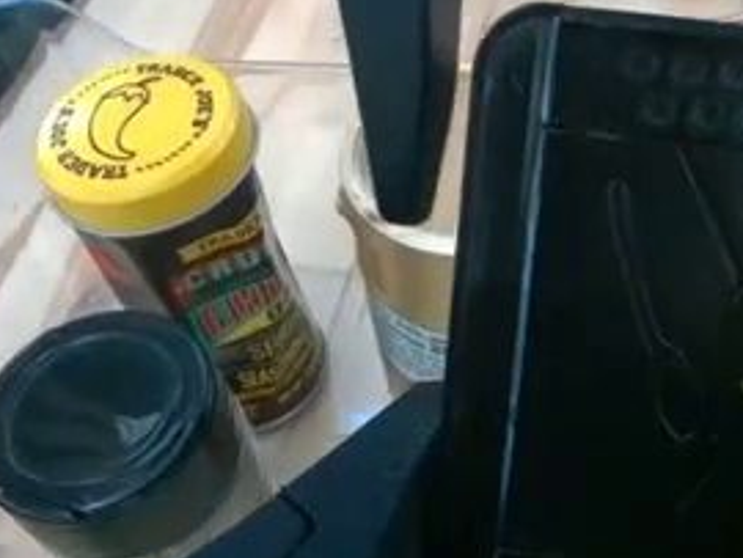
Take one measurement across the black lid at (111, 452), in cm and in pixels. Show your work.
Actual size ≈ 4.7 cm
Edges: (50, 331), (159, 547)
Size in pixels = √((159 - 50)² + (547 - 331)²) = 242 px
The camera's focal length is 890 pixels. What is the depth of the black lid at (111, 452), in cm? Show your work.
Depth = focal length · actual size / size in pixels = 890 · 4.7 / 242 = 17.3 cm
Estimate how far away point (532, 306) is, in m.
0.077
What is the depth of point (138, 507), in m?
0.155
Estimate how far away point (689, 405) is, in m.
0.077
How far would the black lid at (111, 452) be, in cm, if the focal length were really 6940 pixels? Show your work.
Depth = focal length · actual size / size in pixels = 6940 · 4.7 / 242 = 134.8 cm
